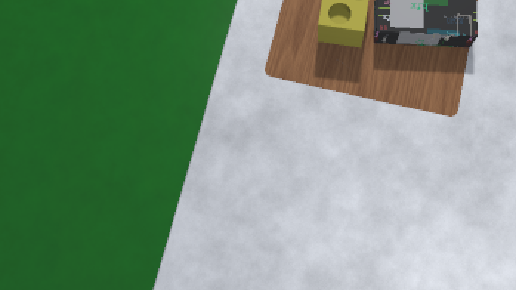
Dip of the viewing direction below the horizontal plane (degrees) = 76
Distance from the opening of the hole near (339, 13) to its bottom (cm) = 1.6
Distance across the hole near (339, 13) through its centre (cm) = 3.6
